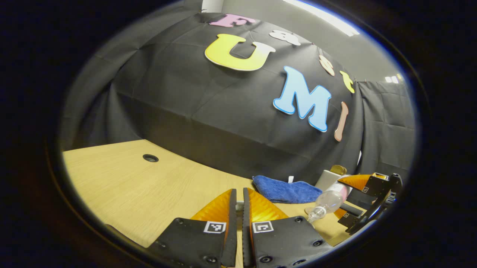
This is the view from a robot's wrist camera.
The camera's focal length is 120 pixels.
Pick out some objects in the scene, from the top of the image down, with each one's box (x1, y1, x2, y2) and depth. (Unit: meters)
yellow letter U: [205, 34, 276, 71], 0.437 m
blue letter M: [273, 66, 331, 132], 0.523 m
white box: [315, 170, 341, 192], 0.493 m
blue towel: [253, 175, 322, 204], 0.365 m

